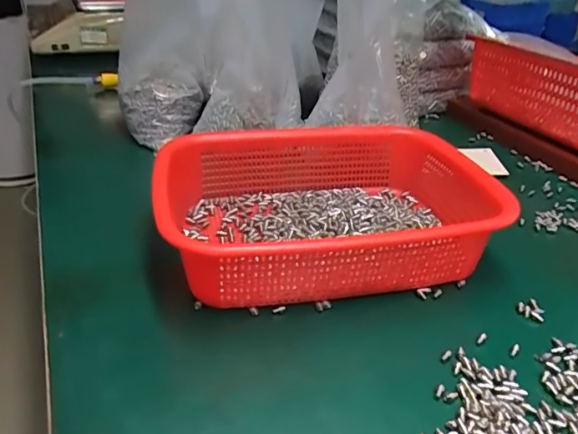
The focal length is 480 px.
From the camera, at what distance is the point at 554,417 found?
0.961 feet

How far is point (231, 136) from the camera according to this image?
486 millimetres

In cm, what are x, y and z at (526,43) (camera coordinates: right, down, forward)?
(36.8, -26.8, 74.0)

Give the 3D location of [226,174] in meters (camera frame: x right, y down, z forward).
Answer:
(-0.064, -0.044, 0.491)

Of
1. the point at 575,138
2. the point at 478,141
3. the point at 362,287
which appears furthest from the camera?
the point at 478,141

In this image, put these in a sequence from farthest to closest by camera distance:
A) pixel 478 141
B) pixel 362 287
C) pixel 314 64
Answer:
pixel 314 64 > pixel 478 141 > pixel 362 287

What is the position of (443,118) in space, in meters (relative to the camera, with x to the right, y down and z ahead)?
(0.241, -0.153, 0.743)

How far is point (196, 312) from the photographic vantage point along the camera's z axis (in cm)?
36.5

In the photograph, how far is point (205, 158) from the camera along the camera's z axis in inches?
18.65

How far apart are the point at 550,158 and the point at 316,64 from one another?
0.37m

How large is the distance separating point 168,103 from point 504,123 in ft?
1.53

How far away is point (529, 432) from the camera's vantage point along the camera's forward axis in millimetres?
282

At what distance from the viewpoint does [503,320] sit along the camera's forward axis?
1.205 feet

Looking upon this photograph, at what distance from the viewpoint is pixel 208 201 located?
492mm

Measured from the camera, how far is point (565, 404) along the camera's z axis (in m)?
0.30

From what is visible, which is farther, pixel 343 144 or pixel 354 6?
pixel 354 6

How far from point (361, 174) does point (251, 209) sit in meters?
0.13

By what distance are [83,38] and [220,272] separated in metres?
0.99

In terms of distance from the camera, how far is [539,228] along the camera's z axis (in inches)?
19.13

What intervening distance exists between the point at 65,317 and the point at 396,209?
0.31 meters

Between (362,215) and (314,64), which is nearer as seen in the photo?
(362,215)

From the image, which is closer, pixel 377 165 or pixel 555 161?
pixel 377 165

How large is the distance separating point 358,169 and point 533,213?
18.9 centimetres
